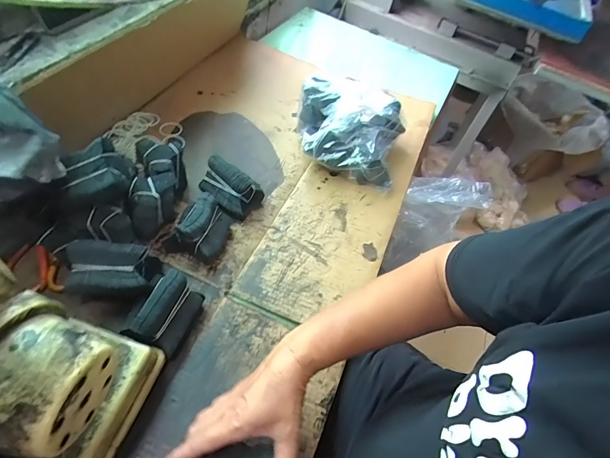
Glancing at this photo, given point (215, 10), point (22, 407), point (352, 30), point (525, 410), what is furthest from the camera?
point (352, 30)

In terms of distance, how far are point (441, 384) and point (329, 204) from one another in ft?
1.15

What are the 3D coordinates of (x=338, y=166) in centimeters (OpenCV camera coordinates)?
(6.3, -11.7, 69.1)

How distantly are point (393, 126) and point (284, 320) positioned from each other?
1.453ft

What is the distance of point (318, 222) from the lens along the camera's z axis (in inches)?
25.57

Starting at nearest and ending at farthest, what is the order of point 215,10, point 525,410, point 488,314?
point 525,410 < point 488,314 < point 215,10

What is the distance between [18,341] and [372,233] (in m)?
0.50

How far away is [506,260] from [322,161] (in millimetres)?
433

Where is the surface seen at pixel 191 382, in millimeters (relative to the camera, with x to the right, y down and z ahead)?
(-144, 195, 472)

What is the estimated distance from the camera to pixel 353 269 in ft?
1.94

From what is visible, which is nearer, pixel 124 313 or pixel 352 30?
pixel 124 313

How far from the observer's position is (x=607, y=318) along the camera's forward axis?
210 millimetres

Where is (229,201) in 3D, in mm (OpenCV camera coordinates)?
(-125, -45, 617)

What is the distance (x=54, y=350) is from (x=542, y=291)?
1.204 ft

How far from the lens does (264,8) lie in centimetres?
111.6

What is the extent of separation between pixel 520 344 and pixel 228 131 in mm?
671

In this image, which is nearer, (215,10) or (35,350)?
(35,350)

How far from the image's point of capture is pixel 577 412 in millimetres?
205

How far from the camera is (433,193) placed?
0.73 meters

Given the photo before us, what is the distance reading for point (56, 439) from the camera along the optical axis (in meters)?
0.28

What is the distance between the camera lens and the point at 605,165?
2.08m

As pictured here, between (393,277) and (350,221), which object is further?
(350,221)

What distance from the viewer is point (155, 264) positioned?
54.0 centimetres
